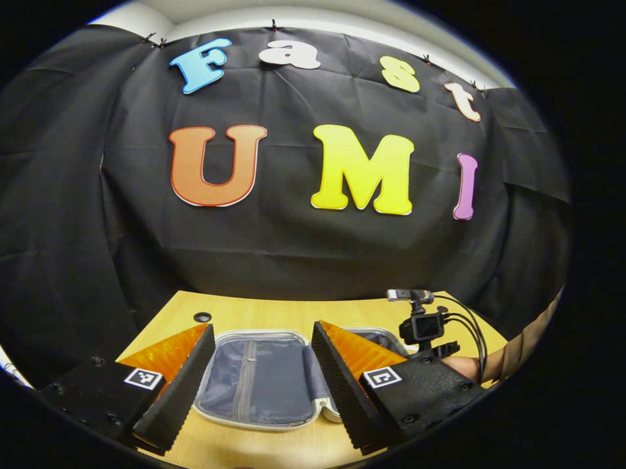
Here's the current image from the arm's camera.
how about point (344, 160), is it farther than 0.99 meters from the camera
(yes/no) No.
Find the distance between point (291, 181) and the camera. [meters] Round it. Reply in plain English. Roughly 0.58 meters from the viewpoint.
Judging by depth only, is point (406, 115) nearer to the viewer than point (140, 119)? (yes/no) No.
Which is the far one, point (159, 196) or point (420, 240)? Reply in plain English. Point (420, 240) is further.
